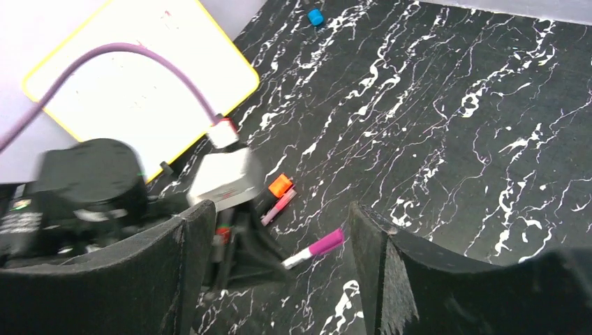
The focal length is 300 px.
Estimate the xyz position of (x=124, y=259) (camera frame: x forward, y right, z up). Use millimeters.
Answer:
(75, -43, -22)

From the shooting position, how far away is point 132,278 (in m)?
0.073

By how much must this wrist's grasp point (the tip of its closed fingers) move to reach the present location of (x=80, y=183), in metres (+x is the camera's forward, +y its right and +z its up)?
(0.060, -0.143, 0.009)

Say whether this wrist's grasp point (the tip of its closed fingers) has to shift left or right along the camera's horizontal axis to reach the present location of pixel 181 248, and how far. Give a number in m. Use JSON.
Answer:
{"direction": "left", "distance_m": 0.032}

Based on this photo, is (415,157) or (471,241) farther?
(415,157)

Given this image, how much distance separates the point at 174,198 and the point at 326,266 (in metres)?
0.240

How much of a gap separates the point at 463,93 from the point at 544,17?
0.556 feet

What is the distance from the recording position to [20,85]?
54.4 centimetres

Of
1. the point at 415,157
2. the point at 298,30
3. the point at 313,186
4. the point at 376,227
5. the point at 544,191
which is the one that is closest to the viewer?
the point at 376,227

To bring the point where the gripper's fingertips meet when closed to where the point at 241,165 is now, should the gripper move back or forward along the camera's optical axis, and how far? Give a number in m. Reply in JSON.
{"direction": "forward", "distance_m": 0.079}

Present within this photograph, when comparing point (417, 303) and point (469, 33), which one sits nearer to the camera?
point (417, 303)

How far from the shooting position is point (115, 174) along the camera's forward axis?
8.60 inches

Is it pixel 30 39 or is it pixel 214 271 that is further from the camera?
pixel 30 39

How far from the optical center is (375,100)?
1.680ft

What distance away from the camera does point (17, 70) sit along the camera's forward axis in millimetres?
532

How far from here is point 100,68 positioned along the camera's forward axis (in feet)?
1.798

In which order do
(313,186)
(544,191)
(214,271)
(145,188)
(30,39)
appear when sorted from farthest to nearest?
(30,39), (313,186), (544,191), (214,271), (145,188)

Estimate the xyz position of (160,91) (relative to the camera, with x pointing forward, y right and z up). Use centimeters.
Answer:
(57.6, -26.1, 15.2)

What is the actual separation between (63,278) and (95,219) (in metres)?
0.201

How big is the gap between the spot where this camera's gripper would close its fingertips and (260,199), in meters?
0.359

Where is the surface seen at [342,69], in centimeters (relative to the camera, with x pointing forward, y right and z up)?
(57.2, 8.7, 19.2)

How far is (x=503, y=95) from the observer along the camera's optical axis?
16.95 inches

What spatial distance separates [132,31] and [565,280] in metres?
0.657

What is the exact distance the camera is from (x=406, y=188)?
1.408 feet

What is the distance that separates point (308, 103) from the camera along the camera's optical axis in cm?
56.9

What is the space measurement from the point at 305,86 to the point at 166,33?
0.273 m

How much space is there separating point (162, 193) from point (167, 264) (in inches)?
22.91
